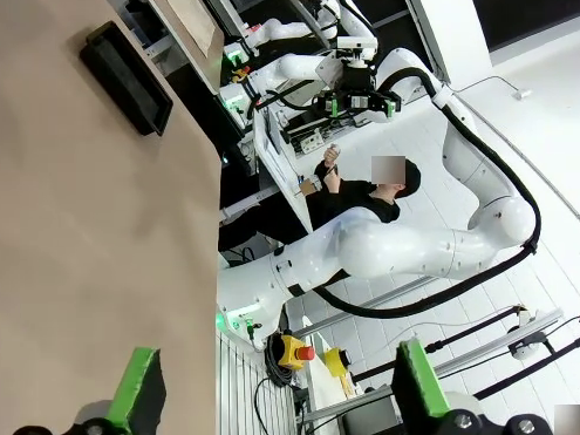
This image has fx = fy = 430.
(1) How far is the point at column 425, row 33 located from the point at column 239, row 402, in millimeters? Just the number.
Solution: 4816
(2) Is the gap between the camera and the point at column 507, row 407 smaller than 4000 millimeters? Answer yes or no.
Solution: yes
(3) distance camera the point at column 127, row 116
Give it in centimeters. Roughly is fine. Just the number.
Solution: 59
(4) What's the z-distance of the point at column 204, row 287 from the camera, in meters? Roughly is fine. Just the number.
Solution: 0.58
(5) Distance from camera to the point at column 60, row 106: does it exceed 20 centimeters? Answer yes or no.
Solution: yes
